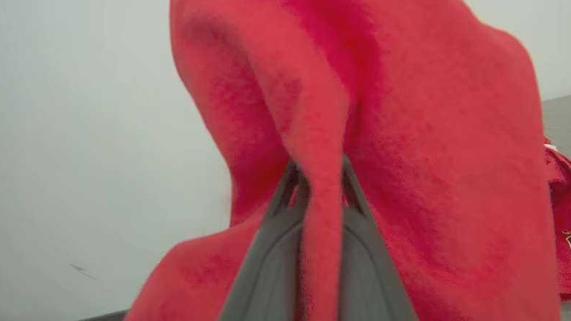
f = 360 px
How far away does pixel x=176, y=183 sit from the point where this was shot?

668mm

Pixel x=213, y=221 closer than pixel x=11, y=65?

no

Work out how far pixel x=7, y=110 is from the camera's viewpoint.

589mm

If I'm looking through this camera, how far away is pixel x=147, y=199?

678mm

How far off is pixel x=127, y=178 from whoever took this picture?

657mm

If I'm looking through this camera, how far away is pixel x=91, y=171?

645mm

